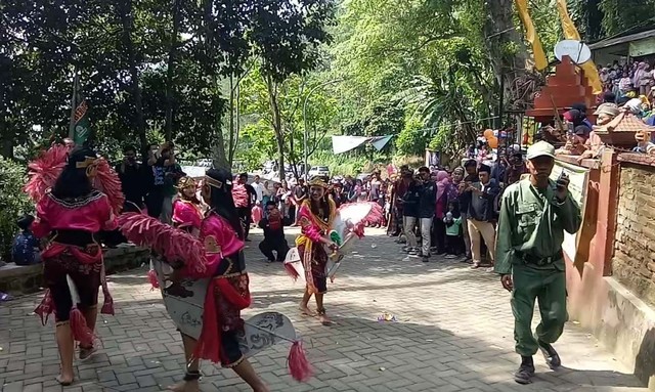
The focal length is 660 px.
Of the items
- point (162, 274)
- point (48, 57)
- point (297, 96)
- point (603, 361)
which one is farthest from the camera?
point (297, 96)

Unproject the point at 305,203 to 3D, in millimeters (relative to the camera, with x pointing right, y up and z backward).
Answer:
(-233, -76, -7000)

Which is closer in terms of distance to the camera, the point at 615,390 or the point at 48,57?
the point at 615,390

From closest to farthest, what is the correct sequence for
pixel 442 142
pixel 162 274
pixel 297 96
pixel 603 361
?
pixel 162 274, pixel 603 361, pixel 442 142, pixel 297 96

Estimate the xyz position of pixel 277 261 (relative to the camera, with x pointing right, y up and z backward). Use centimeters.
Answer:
(-88, -116, -1170)

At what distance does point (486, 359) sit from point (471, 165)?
5.35m

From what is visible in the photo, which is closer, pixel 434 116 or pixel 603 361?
pixel 603 361

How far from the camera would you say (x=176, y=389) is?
15.7 ft

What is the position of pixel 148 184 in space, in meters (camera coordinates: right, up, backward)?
(-2.84, 0.18, -10.55)

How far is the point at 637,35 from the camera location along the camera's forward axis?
725 inches

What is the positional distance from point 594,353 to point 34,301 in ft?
20.0

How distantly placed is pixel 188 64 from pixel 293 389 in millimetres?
9157

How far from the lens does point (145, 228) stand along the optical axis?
171 inches

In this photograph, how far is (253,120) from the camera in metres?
45.5

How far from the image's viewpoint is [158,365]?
5.50 metres

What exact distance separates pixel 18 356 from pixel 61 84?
7.43 metres

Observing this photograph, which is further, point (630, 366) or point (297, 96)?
point (297, 96)

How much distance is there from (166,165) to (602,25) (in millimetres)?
17839

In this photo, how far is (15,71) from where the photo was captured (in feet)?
37.2

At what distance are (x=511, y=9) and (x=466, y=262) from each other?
857cm

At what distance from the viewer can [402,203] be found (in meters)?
12.3

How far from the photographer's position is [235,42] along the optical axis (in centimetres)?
1219

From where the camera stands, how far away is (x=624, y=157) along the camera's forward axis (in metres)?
5.88
